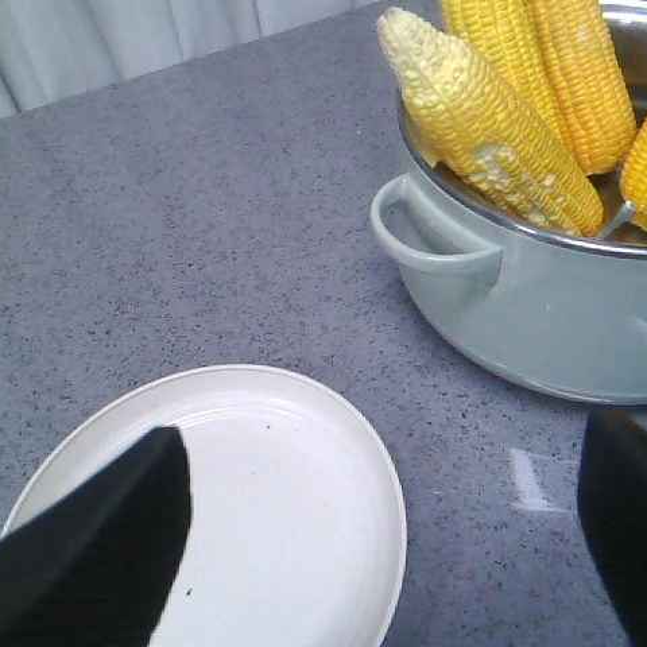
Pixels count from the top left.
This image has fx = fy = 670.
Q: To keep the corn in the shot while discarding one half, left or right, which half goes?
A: left
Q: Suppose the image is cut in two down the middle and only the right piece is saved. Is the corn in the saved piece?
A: yes
